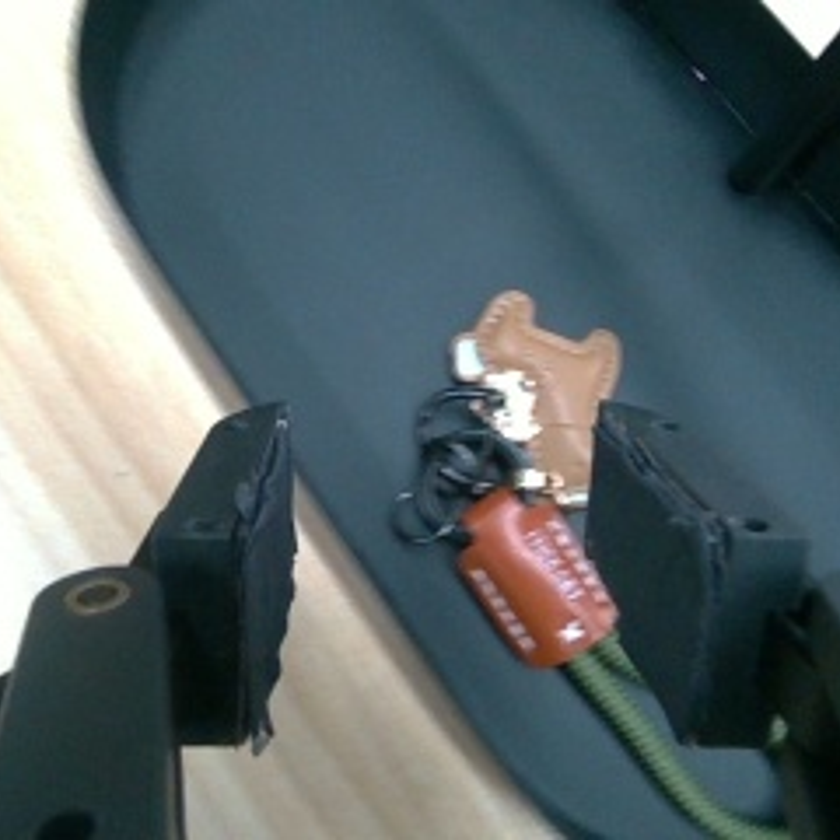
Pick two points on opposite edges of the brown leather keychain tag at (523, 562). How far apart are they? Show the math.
True size ≈ 4.0 cm
Endpoints: (483, 502), (582, 650)
Apparent size = √((582 − 483)² + (650 − 502)²) = 178 px
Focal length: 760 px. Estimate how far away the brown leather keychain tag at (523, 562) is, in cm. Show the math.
Distance = focal length × true size ÷ apparent size = 760 × 4.0 ÷ 178 = 17.1 cm
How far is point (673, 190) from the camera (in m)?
0.203
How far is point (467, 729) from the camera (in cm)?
17.7
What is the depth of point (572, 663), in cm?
17.7
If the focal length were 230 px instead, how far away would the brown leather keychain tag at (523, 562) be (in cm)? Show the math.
Distance = focal length × true size ÷ apparent size = 230 × 4.0 ÷ 178 = 5.2 cm
